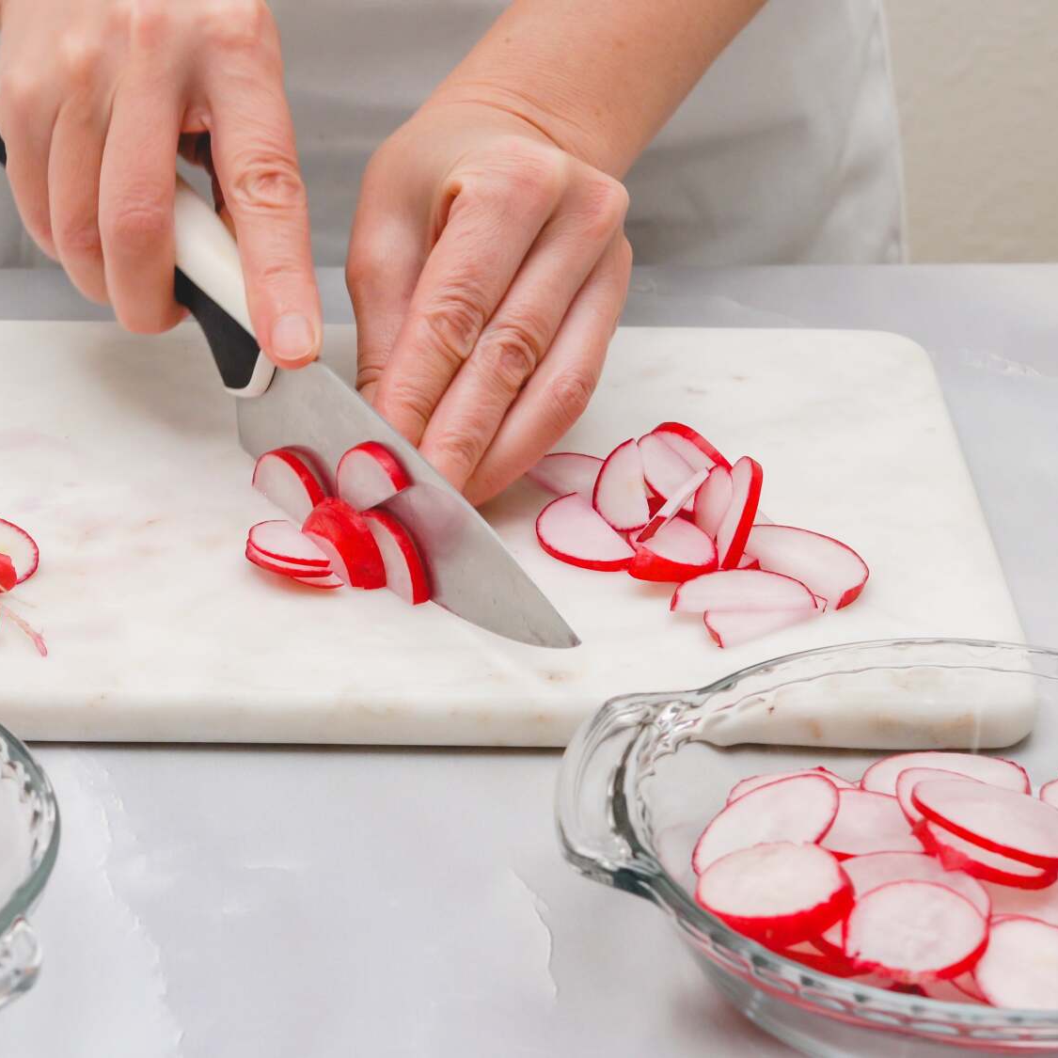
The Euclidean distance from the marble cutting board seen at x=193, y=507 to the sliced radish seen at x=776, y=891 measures 296 mm.
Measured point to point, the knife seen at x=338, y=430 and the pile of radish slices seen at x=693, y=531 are 118 mm apart.
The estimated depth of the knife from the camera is 868 mm.
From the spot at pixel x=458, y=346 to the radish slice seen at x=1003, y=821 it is 285 mm.
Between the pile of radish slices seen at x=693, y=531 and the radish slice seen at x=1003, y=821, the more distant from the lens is the pile of radish slices.
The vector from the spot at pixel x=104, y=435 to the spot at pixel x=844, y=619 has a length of 262 mm.
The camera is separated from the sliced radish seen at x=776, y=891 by 652 mm.
